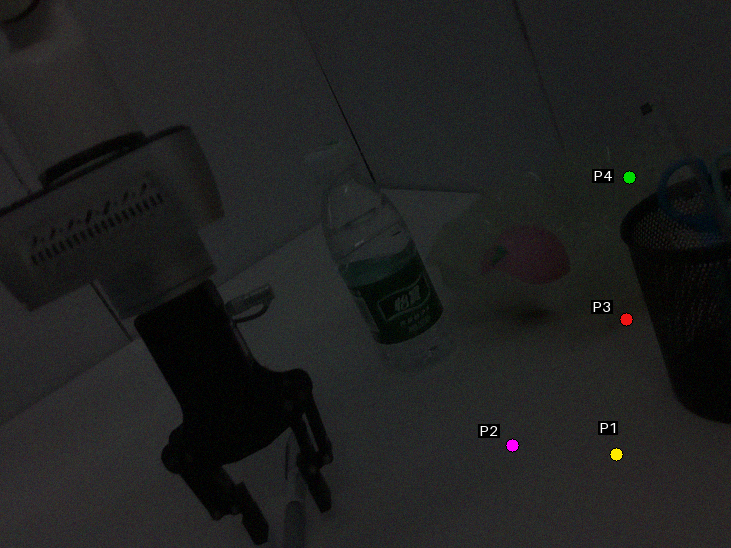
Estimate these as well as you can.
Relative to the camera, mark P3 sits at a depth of 475 millimeters.
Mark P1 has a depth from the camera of 371 millimeters.
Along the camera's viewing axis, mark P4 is 577 millimeters out.
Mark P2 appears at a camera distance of 412 millimeters.
